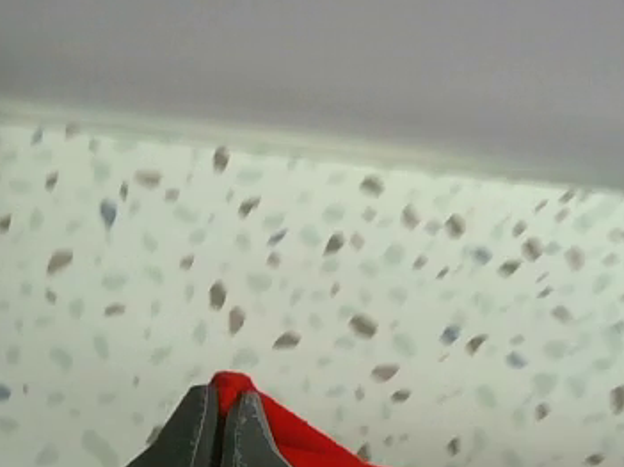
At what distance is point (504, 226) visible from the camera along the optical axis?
607 millimetres

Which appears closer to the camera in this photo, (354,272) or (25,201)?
(25,201)

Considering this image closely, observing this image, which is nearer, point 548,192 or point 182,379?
point 182,379

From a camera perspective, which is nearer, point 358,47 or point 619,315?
point 358,47

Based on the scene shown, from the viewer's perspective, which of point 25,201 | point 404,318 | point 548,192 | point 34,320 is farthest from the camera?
point 548,192

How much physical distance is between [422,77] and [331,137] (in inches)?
3.54

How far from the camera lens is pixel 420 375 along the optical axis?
1.704 ft

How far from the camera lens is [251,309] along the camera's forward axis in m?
0.506

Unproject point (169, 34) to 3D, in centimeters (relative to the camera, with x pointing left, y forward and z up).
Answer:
(10.3, 50.7, 14.3)

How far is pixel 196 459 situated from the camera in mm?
98

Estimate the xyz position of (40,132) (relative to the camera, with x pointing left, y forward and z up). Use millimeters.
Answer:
(210, 527, 78)

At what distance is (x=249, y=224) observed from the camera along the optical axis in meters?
0.540

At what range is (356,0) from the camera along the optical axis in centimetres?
49.0

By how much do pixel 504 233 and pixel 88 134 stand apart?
353 millimetres

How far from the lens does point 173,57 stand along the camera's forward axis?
0.526m

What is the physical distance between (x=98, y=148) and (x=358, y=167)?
0.213 metres

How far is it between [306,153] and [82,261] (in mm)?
207

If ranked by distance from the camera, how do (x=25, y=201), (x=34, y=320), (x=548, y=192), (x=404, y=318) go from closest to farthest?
(x=34, y=320) → (x=25, y=201) → (x=404, y=318) → (x=548, y=192)

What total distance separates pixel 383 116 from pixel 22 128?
291mm

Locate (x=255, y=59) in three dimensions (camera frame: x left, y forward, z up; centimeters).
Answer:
(4.4, 53.3, 13.1)

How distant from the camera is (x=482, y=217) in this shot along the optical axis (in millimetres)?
605

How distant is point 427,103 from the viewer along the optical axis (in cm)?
58.6

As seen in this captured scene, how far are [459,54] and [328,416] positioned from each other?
286 millimetres
